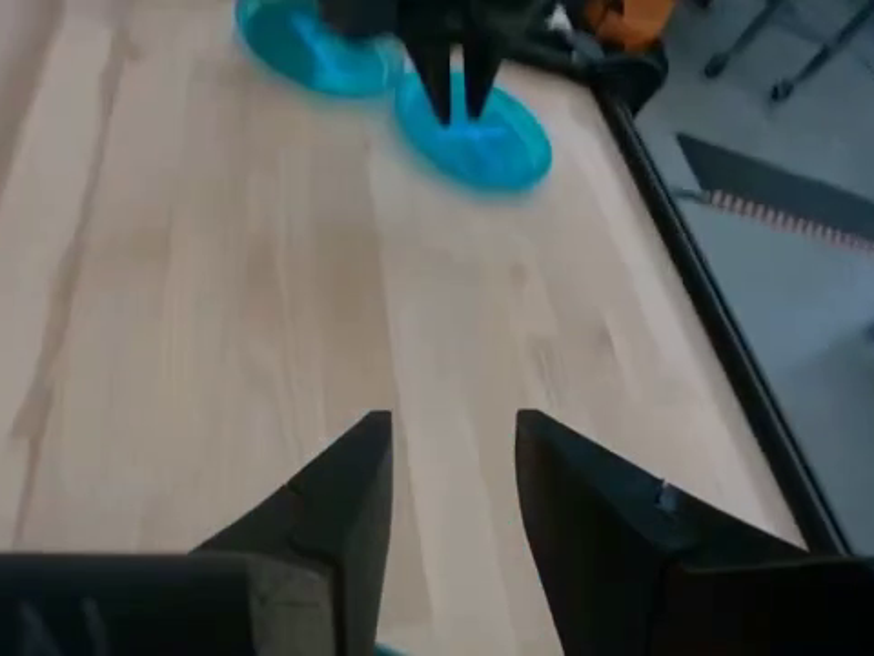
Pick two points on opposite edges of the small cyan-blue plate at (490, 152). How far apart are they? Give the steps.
Actual size ≈ 15.5 cm
Edges: (397, 89), (547, 172)
Size in the image = sqrt((547 - 397)^2 + (172 - 89)^2) = 171 px
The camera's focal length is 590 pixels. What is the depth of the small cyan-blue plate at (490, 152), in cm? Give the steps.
Depth = focal length * actual size / size in the image = 590 * 15.5 / 171 = 53.5 cm
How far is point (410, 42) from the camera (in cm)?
37.3
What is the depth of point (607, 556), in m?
0.070
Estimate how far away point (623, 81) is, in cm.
70.0
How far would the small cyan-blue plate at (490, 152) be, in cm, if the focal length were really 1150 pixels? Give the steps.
Depth = focal length * actual size / size in the image = 1150 * 15.5 / 171 = 104.2 cm
